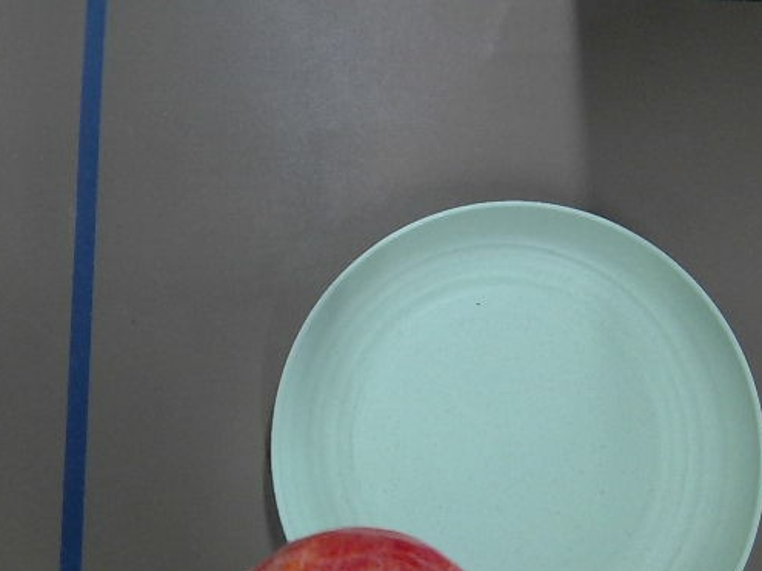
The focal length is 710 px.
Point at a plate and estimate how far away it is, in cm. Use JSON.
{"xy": [514, 390], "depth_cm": 35.3}
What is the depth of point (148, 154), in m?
0.362
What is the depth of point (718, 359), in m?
0.339
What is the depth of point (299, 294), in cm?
35.8
